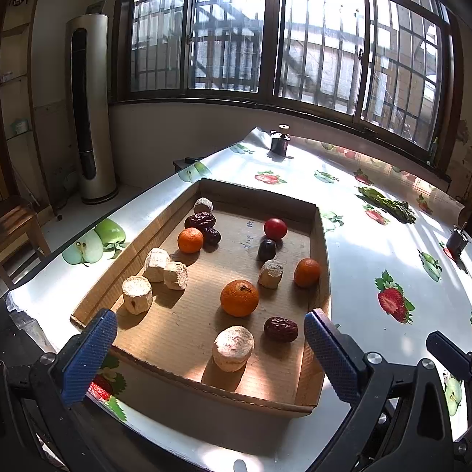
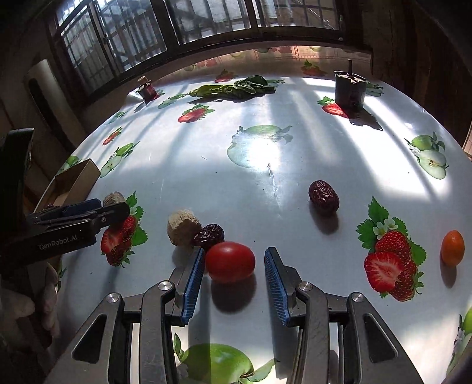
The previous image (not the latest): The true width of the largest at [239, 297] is 0.03 meters.
